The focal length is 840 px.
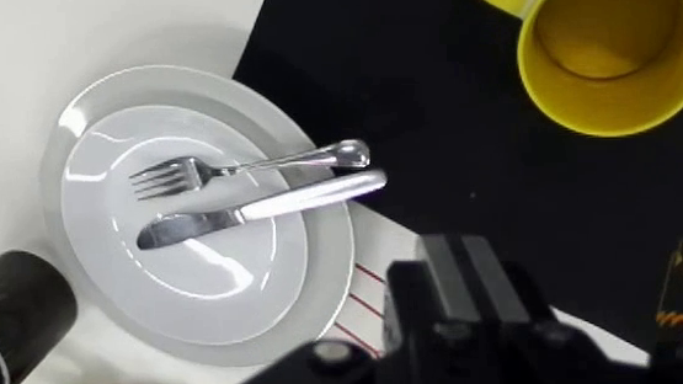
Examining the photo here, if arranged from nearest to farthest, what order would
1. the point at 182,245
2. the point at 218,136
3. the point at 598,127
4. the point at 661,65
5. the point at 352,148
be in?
the point at 598,127 → the point at 661,65 → the point at 352,148 → the point at 218,136 → the point at 182,245

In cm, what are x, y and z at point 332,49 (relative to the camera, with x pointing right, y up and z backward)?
(-0.6, 8.8, -52.0)

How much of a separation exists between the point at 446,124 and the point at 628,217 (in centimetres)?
12.2

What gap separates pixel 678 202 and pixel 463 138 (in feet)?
0.424

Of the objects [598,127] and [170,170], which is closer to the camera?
[598,127]

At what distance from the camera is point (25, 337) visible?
2.010 feet

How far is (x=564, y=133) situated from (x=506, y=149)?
35mm

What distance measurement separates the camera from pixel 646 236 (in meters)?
0.520

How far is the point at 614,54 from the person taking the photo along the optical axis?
47.2 centimetres

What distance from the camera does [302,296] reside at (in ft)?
1.913

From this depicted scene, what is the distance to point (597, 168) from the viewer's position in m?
0.508

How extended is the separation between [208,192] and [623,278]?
273 millimetres

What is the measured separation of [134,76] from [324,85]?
4.94 inches

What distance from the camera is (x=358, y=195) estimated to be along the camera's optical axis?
0.557 m

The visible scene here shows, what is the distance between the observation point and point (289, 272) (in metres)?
0.575

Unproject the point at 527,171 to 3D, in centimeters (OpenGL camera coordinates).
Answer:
(11.2, 1.2, -52.1)

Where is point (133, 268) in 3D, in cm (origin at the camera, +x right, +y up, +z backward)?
(-15.6, -5.8, -62.2)

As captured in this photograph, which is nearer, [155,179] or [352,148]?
[352,148]

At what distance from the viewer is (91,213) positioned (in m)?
0.605

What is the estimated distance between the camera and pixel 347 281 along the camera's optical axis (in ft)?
1.851

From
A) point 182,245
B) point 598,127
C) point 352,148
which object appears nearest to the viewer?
point 598,127

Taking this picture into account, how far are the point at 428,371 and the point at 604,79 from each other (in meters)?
0.396

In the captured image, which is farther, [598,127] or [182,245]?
[182,245]
